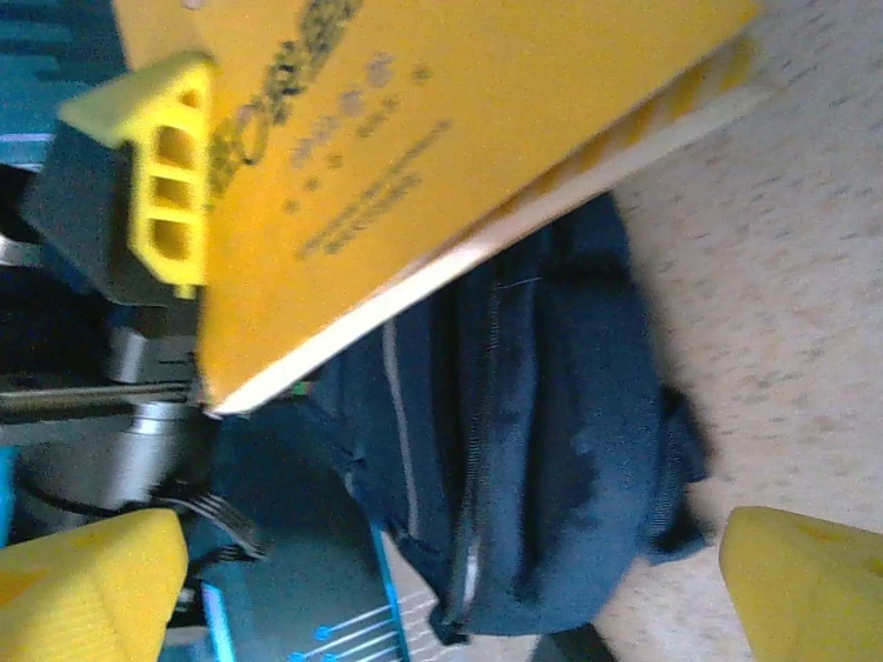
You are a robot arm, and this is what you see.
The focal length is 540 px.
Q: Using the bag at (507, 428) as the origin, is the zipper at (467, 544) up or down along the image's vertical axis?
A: down
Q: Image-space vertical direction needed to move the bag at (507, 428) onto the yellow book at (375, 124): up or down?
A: up
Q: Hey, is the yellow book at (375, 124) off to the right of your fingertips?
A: no
